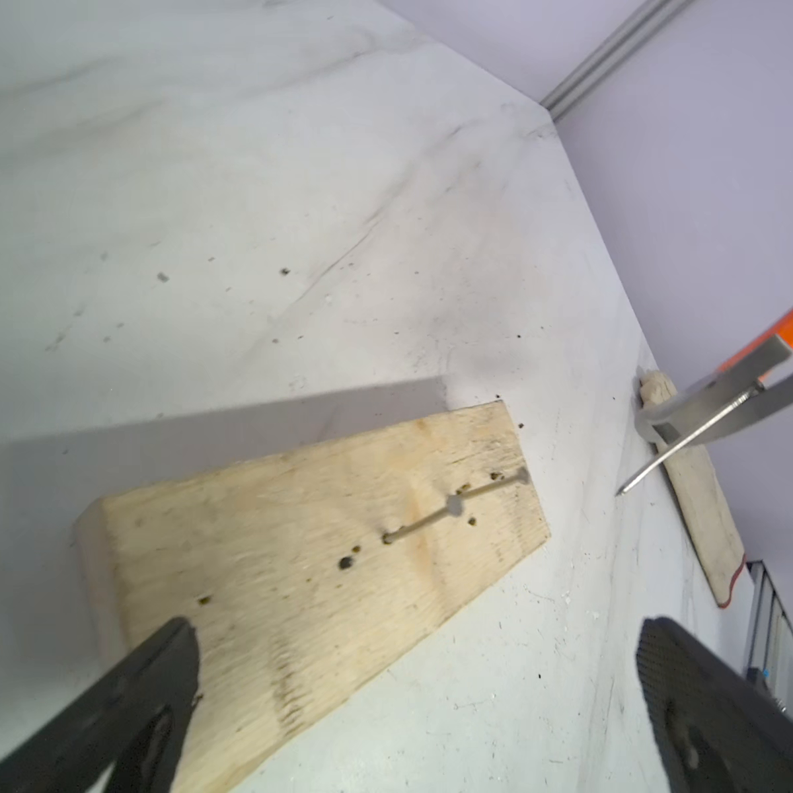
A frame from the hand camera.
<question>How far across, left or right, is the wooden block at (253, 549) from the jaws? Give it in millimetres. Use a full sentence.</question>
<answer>The off-center distance of the wooden block at (253, 549) from the gripper centerline is 55 millimetres left.</answer>
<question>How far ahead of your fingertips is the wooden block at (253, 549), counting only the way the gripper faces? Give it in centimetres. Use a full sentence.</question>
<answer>The approach-axis offset between the TCP and the wooden block at (253, 549) is 4.3 centimetres.</answer>
